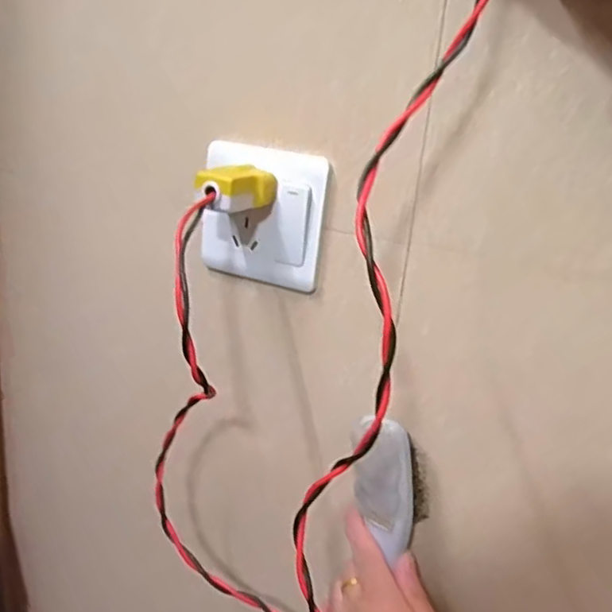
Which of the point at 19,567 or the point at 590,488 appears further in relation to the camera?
the point at 19,567

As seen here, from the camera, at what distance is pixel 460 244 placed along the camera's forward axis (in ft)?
1.193

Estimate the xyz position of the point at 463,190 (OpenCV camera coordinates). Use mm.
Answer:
(89, -65, 354)

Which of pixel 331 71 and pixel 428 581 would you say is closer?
pixel 331 71

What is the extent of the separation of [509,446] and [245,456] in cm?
19.3

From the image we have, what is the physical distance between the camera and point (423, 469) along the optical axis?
15.94 inches

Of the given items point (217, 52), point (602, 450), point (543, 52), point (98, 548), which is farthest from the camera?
point (98, 548)

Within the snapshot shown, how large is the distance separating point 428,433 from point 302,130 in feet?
0.677

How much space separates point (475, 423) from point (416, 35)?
9.02 inches

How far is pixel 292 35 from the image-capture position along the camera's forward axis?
0.375m

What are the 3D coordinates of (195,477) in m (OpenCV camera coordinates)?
(-0.088, 0.137, 0.501)

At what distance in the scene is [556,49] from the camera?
0.317 meters

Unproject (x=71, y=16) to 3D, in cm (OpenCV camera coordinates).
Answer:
(-16.3, -20.2, 43.5)

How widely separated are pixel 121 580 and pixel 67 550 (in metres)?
0.061

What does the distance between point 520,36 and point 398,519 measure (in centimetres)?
28.4

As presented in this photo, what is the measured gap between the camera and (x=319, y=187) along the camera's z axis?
14.99 inches

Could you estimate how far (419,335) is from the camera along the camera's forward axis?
0.387 metres

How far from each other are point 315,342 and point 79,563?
1.226ft

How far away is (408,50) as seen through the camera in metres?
0.345

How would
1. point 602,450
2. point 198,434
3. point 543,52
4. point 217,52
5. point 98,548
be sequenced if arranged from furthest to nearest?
point 98,548 > point 198,434 > point 217,52 > point 602,450 > point 543,52

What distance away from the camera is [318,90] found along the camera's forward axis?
0.376 m

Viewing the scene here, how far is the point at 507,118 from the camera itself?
13.17 inches

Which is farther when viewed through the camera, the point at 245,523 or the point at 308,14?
the point at 245,523
